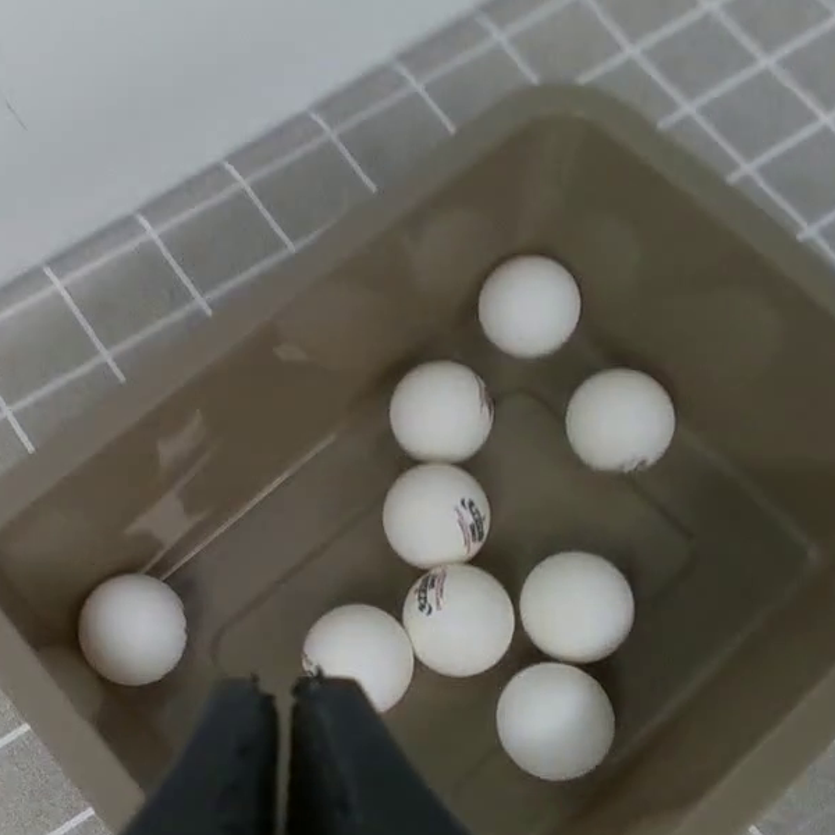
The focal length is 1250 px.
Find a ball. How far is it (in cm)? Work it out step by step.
Position in the image: (557, 716)
Opposite edges: (497, 721), (614, 721)
Size in the image = 614 - 497 = 117 px
Physical size ≈ 3.9 cm
Depth = focal length * physical size / size in the image = 1250 * 3.9 / 117 = 41.7 cm
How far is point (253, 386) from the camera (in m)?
0.459
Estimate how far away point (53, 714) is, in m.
0.377
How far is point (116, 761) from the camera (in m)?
0.373
